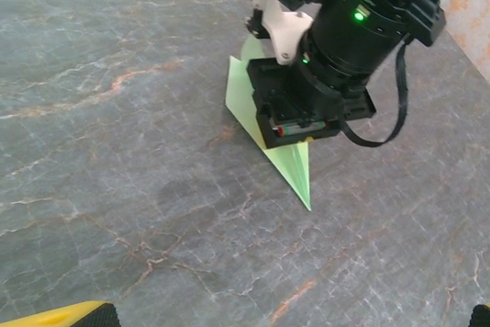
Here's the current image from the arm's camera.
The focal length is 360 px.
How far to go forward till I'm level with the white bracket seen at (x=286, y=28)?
Around 26.2 centimeters.

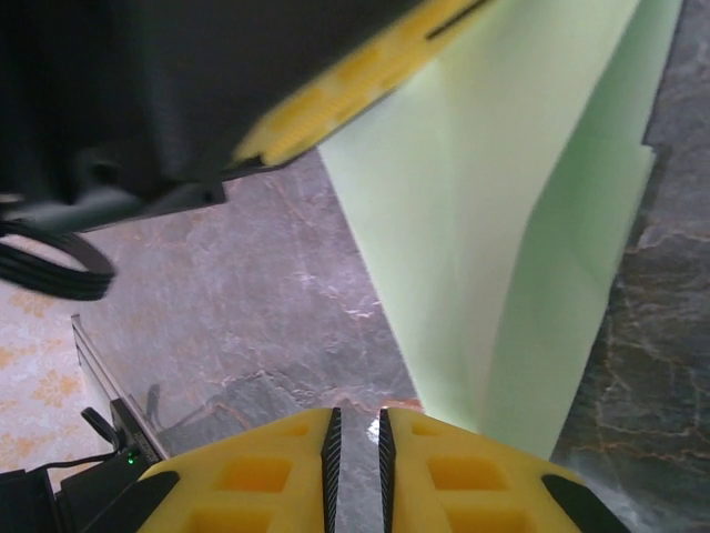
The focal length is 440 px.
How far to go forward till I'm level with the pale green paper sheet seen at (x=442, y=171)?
Around 3.1 centimeters.

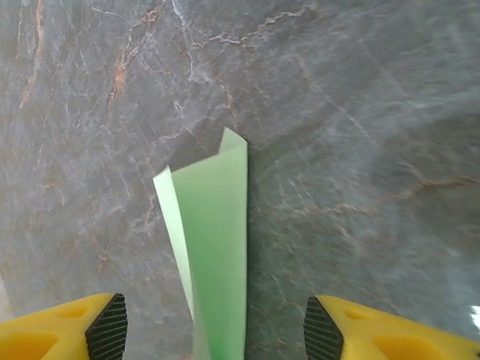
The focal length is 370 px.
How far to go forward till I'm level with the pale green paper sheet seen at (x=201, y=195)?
Around 8.7 centimeters.

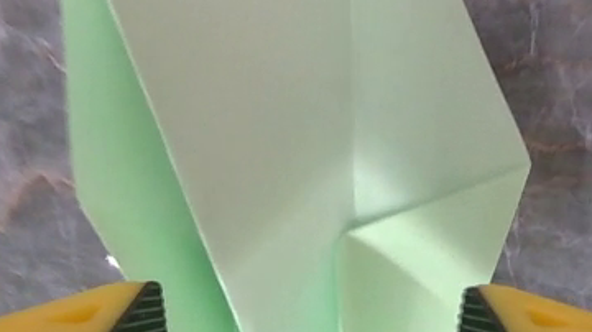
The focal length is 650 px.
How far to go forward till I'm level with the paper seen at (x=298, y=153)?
Around 5.5 centimeters.

